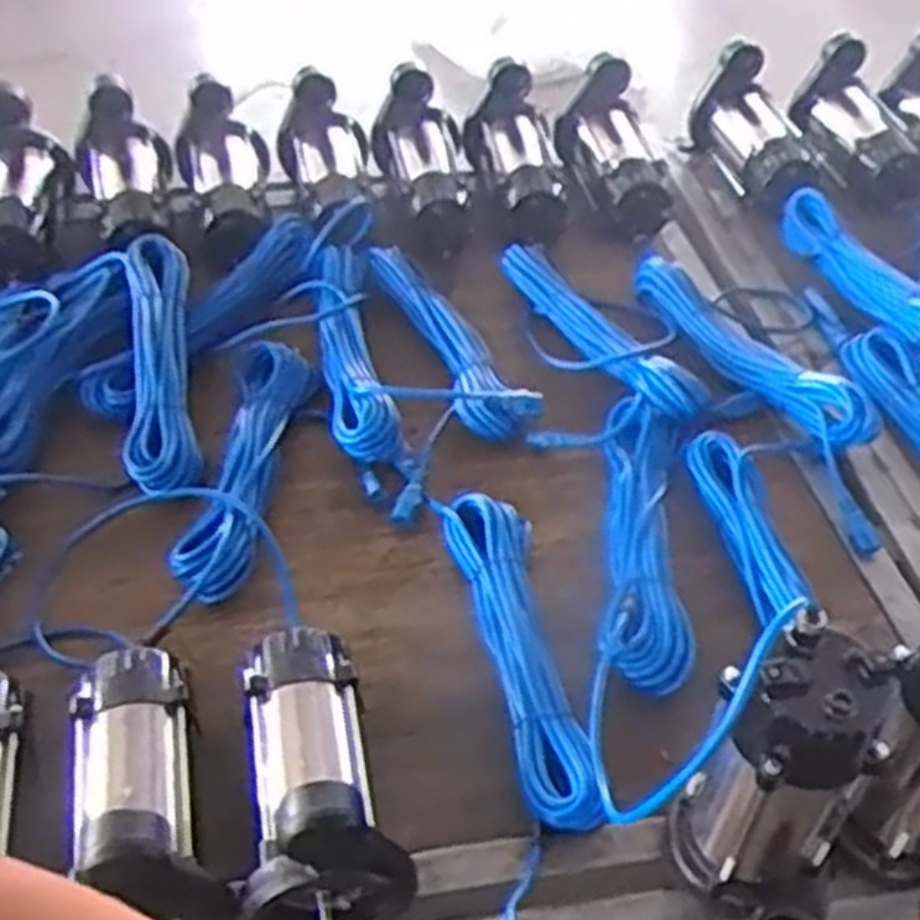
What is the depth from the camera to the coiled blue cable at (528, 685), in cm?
96.4
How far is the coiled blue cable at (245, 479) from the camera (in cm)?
110.2
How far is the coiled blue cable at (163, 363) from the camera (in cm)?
117.8
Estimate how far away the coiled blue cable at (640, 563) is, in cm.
105.7
